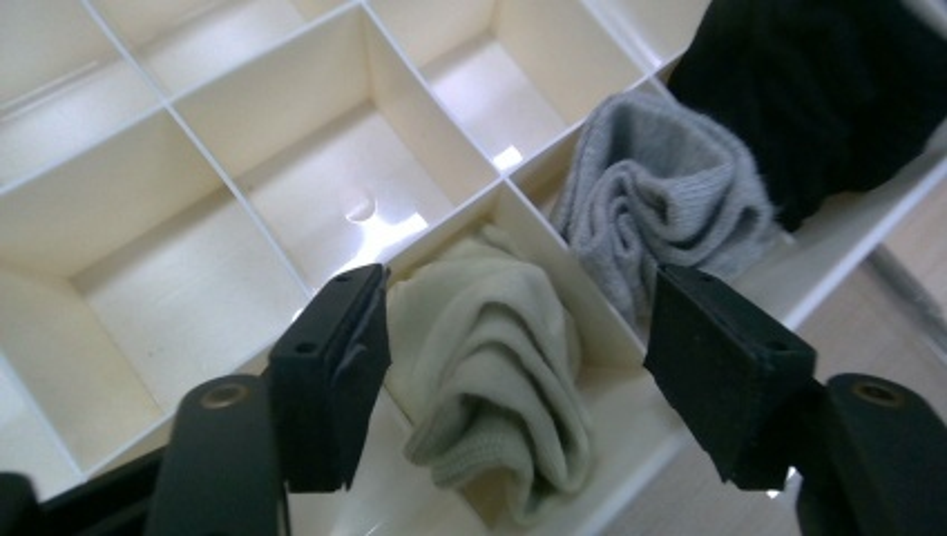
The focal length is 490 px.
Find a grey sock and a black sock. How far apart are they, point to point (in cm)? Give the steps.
Grey sock: at (657, 206), depth ≈ 11.1 cm
Black sock: at (825, 101), depth ≈ 11.4 cm
Gap across the image ≈ 4.8 cm
Depth gap = 11.4 - 11.1 = 0.3 cm
Straight-line distance = sqrt(gap across the image^2 + depth gap^2) = sqrt(4.8^2 + 0.3^2) = 4.8 cm
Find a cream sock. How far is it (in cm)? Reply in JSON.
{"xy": [503, 391], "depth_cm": 9.3}
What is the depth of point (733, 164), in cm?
10.8
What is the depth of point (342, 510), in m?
0.146
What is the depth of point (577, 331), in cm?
14.0
